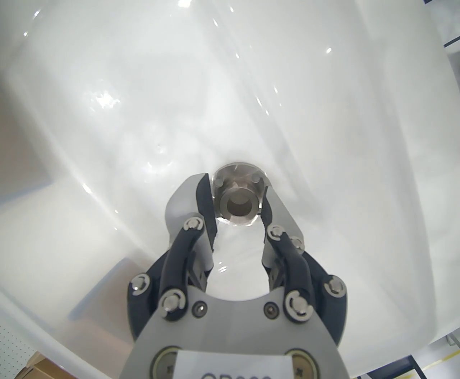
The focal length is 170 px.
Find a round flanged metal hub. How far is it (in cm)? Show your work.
Location: (238, 185)
Opposite edges: (226, 219), (247, 163)
Size in pixels = sqrt((247 - 226)^2 + (219 - 163)^2) = 60 px
Actual size ≈ 4.9 cm
Distance from the camera = focal length * actual size / size in pixels = 170 * 4.9 / 60 = 13.9 cm
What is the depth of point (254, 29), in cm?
11.2
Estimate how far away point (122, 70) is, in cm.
12.2
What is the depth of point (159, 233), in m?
0.172
